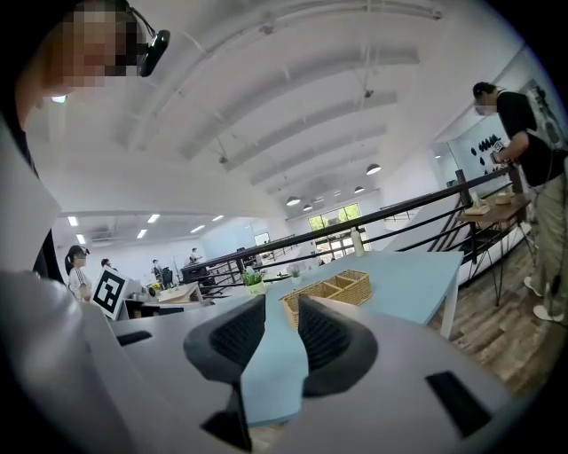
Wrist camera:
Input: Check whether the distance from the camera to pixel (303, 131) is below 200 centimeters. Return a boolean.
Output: False
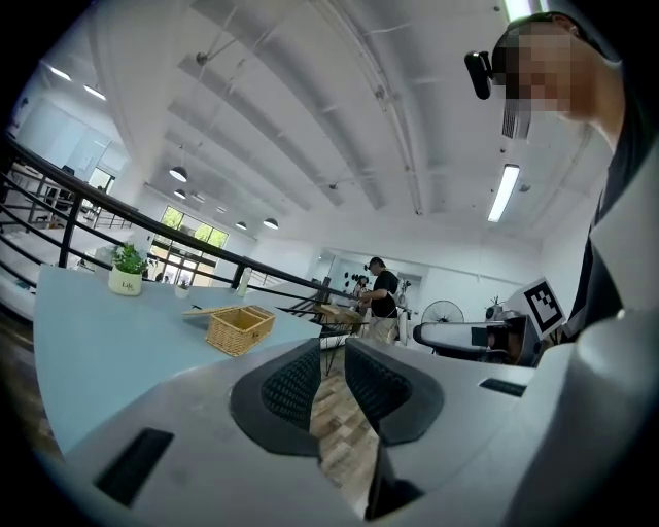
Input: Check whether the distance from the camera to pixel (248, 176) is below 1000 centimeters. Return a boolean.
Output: True
